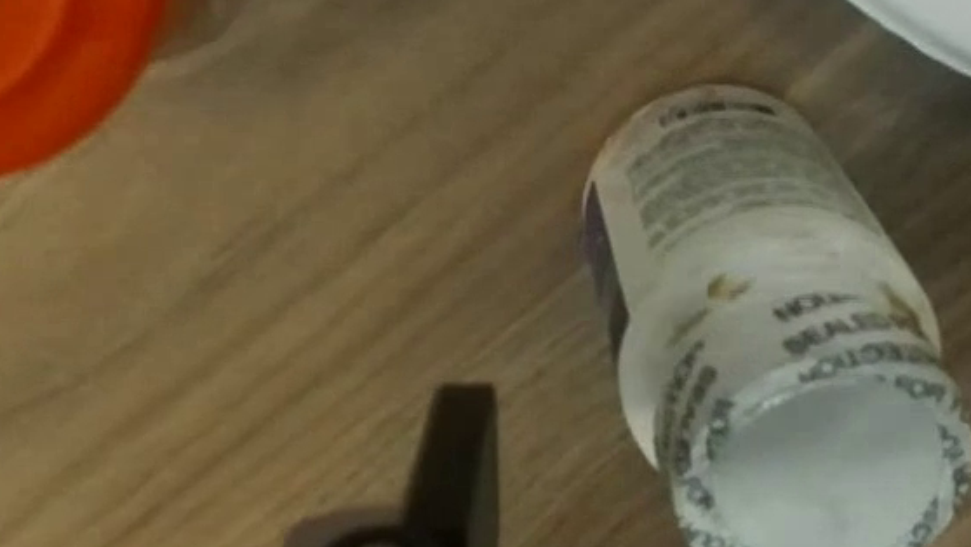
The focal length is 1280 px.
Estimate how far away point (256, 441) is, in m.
0.25
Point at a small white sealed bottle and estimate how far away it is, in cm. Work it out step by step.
Location: (771, 269)
Edges: (621, 411), (909, 267)
Size in the image = √((909 − 621)² + (411 − 267)²) = 322 px
True size ≈ 4.4 cm
Distance = focal length × true size / size in the image = 1280 × 4.4 / 322 = 17.5 cm
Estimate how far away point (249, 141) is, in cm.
22.0
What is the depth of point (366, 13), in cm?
21.2
